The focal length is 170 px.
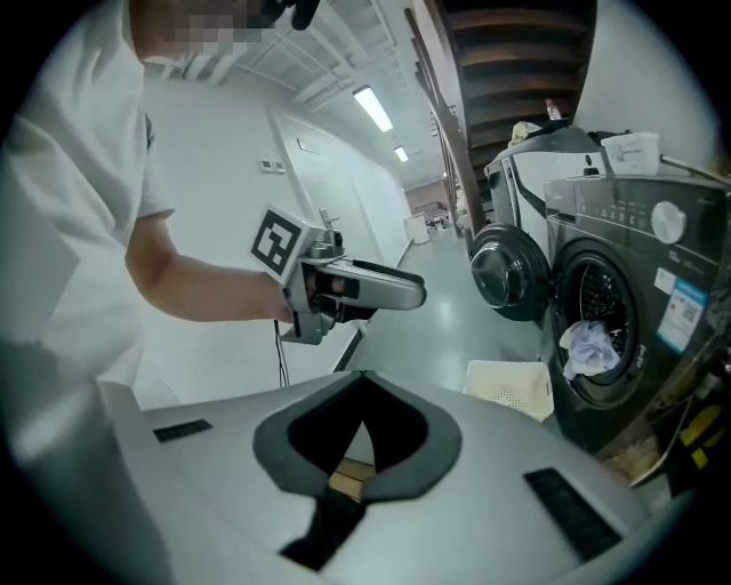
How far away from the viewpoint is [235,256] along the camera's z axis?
68.7 centimetres

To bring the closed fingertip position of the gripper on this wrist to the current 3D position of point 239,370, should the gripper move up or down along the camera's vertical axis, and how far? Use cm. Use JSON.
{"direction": "down", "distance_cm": 30.9}

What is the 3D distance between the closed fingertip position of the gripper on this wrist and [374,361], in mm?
1178

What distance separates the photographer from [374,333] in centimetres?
150.7

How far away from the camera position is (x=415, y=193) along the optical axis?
465.4 cm

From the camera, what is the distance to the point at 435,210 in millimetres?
4710

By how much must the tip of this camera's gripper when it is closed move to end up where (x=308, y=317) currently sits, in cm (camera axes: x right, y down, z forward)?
(-5.8, -1.8, 8.2)

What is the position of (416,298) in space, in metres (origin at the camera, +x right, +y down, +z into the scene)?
(0.048, 0.011, 0.159)

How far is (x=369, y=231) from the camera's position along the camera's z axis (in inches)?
83.44

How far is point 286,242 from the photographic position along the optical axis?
0.149 metres

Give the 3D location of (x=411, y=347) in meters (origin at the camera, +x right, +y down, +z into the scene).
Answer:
(0.331, 0.442, 1.182)

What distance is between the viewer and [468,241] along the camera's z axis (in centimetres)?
207.4

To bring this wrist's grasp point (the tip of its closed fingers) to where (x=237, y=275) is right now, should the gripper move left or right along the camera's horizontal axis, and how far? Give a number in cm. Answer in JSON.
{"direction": "left", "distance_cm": 15.9}

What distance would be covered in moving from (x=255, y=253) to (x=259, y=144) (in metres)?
1.280

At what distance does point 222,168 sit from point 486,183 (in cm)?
237.8

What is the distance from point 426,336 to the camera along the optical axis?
123.3 cm

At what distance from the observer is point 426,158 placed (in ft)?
13.352

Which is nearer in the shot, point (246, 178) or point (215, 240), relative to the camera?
point (215, 240)

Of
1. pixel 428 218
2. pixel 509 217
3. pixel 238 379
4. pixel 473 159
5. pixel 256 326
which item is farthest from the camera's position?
pixel 428 218

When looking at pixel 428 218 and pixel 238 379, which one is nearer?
pixel 238 379

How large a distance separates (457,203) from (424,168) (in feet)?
10.730

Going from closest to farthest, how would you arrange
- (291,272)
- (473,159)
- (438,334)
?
(291,272)
(438,334)
(473,159)

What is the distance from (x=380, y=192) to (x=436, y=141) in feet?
8.569

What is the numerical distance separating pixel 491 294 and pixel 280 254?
92.8cm

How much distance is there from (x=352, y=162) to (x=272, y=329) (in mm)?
2379

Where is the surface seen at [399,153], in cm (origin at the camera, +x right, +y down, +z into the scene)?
(75.7, -303.9, 331.5)

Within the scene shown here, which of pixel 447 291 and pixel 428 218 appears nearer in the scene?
pixel 447 291
